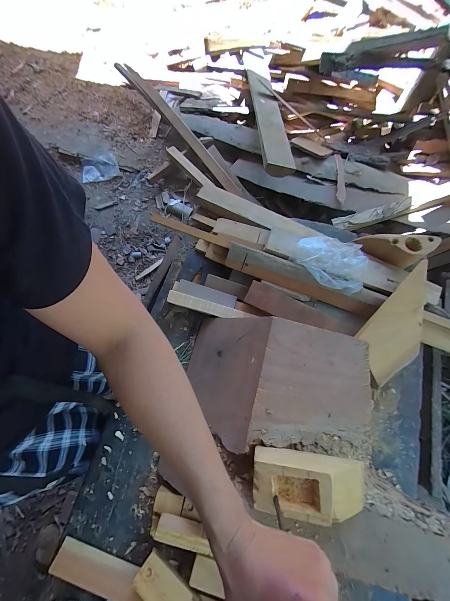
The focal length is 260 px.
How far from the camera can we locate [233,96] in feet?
4.828

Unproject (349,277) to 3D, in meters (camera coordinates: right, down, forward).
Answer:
(0.267, -0.049, 0.567)

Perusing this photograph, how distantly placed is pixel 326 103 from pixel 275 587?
1766mm

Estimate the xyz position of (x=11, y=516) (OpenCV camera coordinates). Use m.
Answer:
(-0.782, 0.794, 0.967)

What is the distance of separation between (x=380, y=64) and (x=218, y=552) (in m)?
1.599

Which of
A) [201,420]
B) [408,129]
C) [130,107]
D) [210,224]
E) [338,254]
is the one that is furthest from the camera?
[130,107]

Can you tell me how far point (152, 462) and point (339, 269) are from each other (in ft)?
1.787

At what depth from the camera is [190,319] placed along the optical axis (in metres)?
0.618

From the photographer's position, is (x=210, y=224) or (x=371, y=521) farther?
(x=210, y=224)

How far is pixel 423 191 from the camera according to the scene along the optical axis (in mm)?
1077

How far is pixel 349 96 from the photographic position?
53.37 inches

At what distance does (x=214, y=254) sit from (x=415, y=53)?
1.249m

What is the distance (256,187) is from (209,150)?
1.046 ft

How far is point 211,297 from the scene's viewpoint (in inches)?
23.98

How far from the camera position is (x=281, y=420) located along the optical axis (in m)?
0.402

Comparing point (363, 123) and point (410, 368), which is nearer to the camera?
point (410, 368)

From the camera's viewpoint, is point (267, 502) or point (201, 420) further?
point (267, 502)

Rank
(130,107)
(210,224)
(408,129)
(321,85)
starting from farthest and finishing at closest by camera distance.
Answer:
1. (130,107)
2. (321,85)
3. (408,129)
4. (210,224)

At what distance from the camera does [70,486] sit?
99.8cm

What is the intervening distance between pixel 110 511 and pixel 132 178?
144.7 centimetres

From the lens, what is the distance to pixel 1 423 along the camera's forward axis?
11.65 inches

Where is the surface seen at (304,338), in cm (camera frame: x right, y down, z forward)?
(13.4, 6.4, 44.6)

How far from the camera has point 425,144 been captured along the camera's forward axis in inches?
44.78
